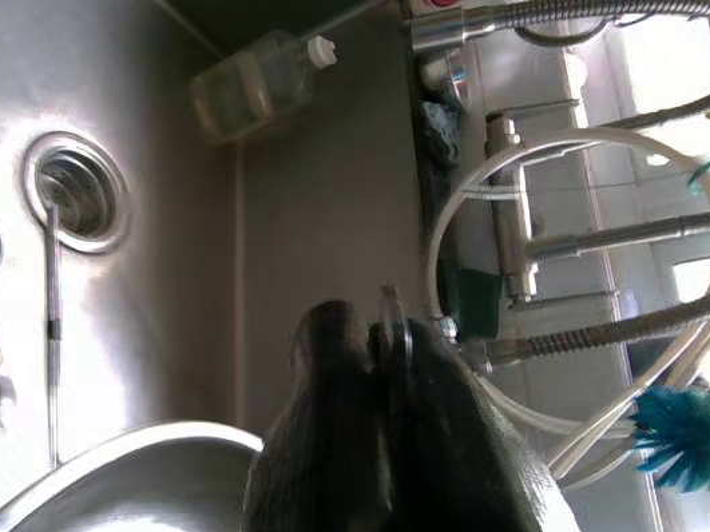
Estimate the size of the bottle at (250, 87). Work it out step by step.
Actual size ≈ 17.2 cm
Endpoints: (198, 115), (334, 43)
Apparent size = sqrt((334 - 198)^2 + (115 - 43)^2) = 154 px
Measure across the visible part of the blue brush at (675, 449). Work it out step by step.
Actual size ≈ 5.3 cm
Endpoints: (675, 390), (675, 485)
Apparent size = 485 - 390 = 95 px
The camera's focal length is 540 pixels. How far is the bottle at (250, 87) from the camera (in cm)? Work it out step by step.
Depth = focal length * actual size / apparent size = 540 * 17.2 / 154 = 60.3 cm
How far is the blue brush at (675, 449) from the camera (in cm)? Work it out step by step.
Depth = focal length * actual size / apparent size = 540 * 5.3 / 95 = 30.1 cm
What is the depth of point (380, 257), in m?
0.530
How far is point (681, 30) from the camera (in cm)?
51.9
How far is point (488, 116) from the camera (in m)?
0.515
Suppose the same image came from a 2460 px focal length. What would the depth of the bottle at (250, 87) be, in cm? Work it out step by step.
Depth = focal length * actual size / apparent size = 2460 * 17.2 / 154 = 274.8 cm
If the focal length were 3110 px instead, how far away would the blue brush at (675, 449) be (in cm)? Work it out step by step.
Depth = focal length * actual size / apparent size = 3110 * 5.3 / 95 = 173.5 cm
